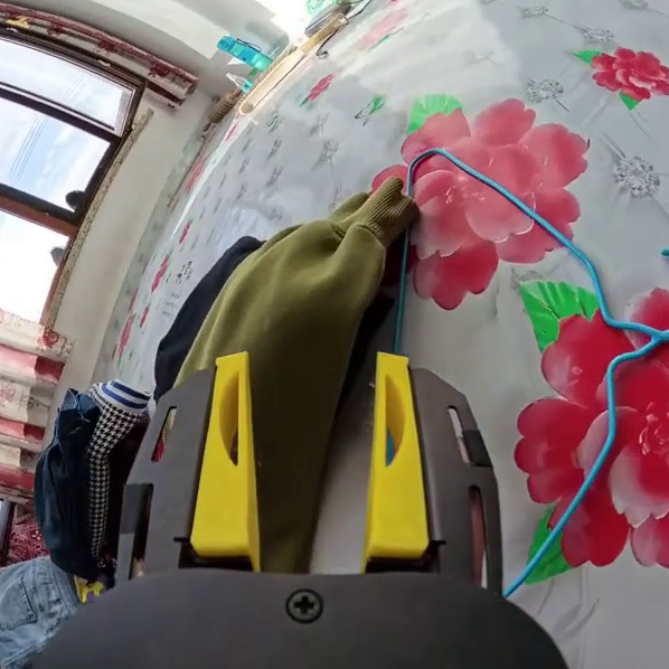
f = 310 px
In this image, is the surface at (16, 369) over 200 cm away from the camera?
no
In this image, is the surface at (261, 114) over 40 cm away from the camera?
yes
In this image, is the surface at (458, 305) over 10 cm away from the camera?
yes
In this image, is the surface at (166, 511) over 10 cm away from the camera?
no
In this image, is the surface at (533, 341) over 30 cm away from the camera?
no
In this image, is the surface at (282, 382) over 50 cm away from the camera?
no
